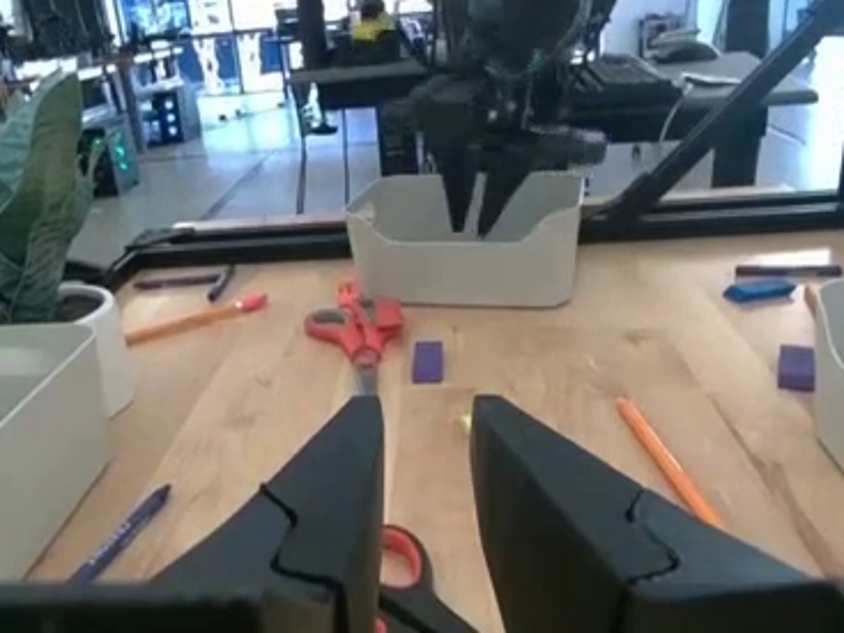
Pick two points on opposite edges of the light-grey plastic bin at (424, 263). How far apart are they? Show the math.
True span ≈ 17.4 cm
Edges: (350, 240), (576, 240)
Span in pixels = 576 − 350 = 226 px
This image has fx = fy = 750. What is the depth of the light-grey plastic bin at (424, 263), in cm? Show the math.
Distance from the camera = focal length × true span / span in pixels = 750 × 17.4 / 226 = 57.7 cm
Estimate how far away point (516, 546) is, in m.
0.084
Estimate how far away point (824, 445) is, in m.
0.385
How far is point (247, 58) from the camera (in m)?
4.386
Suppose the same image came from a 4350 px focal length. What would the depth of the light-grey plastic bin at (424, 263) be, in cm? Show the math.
Distance from the camera = focal length × true span / span in pixels = 4350 × 17.4 / 226 = 334.9 cm
